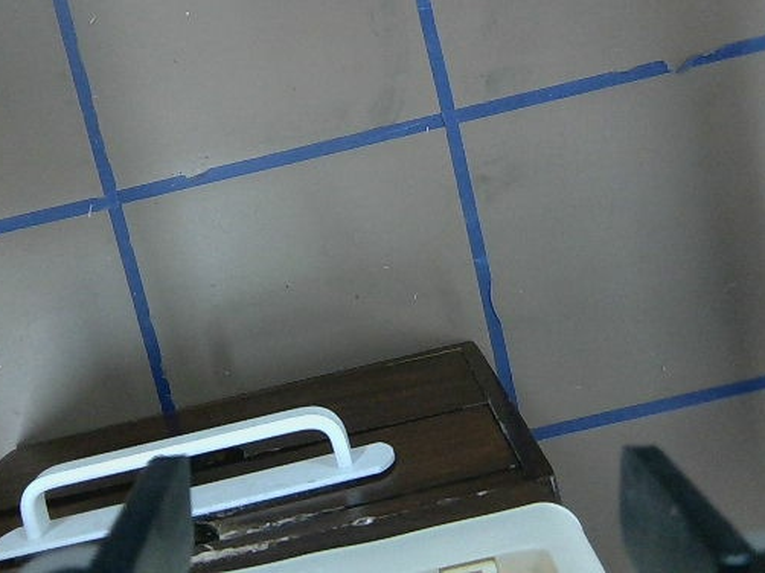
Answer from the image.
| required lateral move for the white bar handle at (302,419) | left |
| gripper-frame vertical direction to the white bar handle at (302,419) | down |
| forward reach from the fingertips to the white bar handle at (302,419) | 18 cm |
